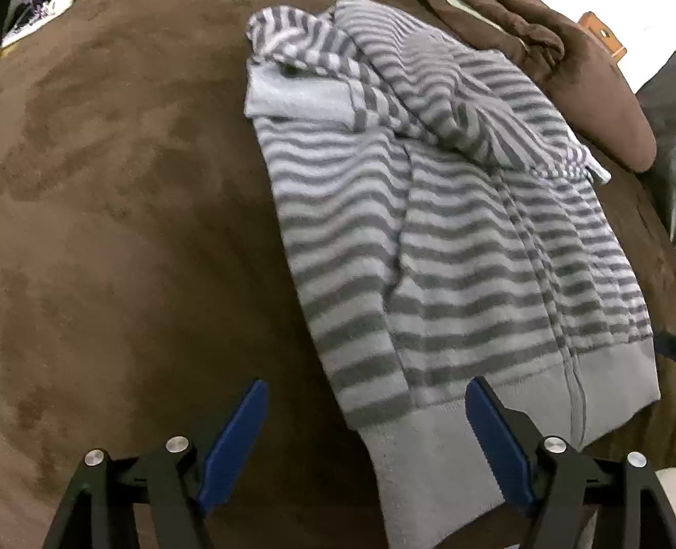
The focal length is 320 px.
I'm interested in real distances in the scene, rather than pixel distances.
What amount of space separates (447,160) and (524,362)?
0.514ft

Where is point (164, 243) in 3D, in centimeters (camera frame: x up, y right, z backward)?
(1.7, -9.1, -14.7)

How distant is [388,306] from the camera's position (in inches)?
5.69

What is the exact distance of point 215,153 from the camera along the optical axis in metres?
0.182

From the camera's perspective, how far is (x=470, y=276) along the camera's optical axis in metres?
0.173

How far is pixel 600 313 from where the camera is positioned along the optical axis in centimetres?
19.8

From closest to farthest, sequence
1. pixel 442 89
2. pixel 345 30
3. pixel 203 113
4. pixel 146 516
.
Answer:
pixel 146 516
pixel 203 113
pixel 442 89
pixel 345 30

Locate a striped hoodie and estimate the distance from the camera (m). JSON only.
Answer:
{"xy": [464, 247], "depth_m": 0.183}

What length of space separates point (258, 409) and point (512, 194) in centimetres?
25.0

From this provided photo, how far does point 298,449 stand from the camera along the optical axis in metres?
0.125

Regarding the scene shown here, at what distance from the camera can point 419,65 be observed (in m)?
0.241

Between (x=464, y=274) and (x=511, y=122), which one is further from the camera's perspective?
(x=511, y=122)

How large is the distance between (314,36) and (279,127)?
162 millimetres

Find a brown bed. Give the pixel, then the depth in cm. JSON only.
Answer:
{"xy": [119, 247], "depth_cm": 13.9}

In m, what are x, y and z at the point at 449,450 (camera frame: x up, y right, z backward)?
(-0.079, 0.050, -0.121)

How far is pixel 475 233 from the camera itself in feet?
0.627

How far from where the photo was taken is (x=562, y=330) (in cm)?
17.6

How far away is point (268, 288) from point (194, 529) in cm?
12.1
